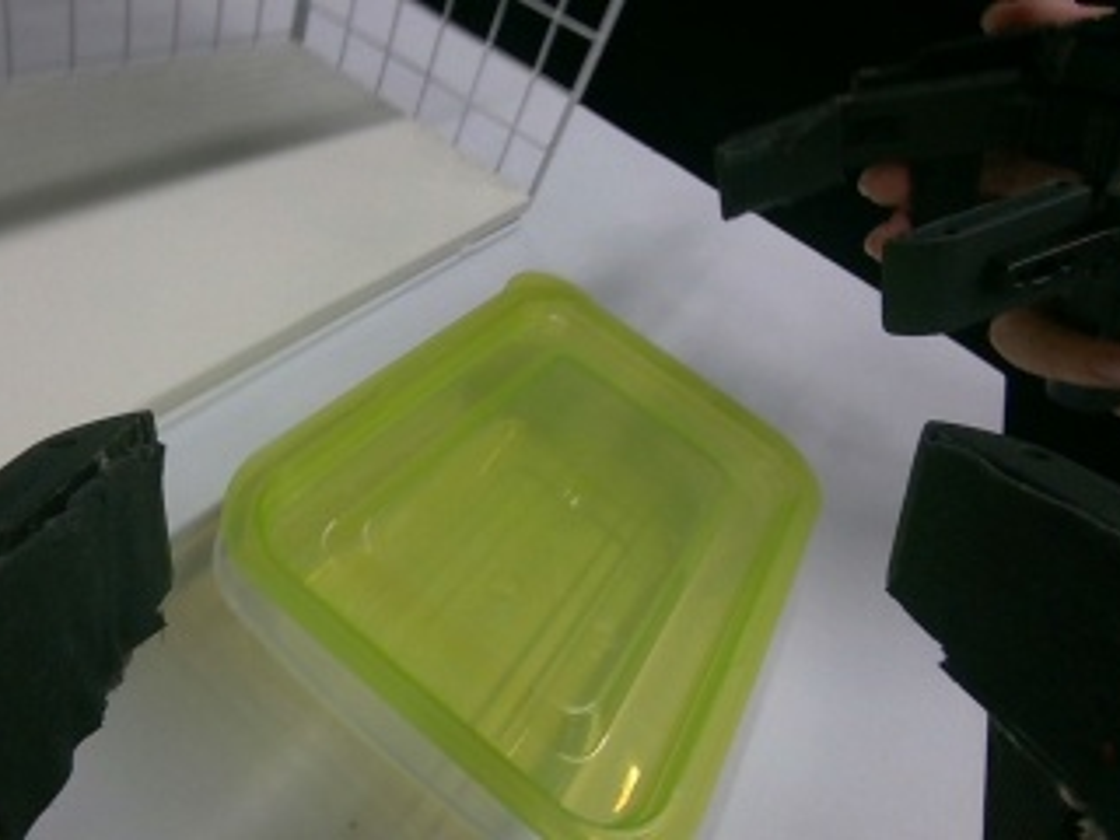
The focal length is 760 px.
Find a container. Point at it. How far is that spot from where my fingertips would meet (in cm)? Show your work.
Where the fingertips would meet: pixel (527, 463), depth ~ 11.2 cm
Container: pixel (523, 565), depth ~ 22.6 cm
Forward = object depth - fingertip depth = 22.6 - 11.2 = 11.4 cm
Right of the fingertips ~ 1.0 cm
Down from the fingertips ~ 3.7 cm
Distance = sqrt(forward**2 + right**2 + down**2) = sqrt(11.4**2 + 1.0**2 + 3.7**2) = 12.0 cm
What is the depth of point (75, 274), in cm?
22.3
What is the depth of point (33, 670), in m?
0.06
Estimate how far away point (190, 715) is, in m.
0.17
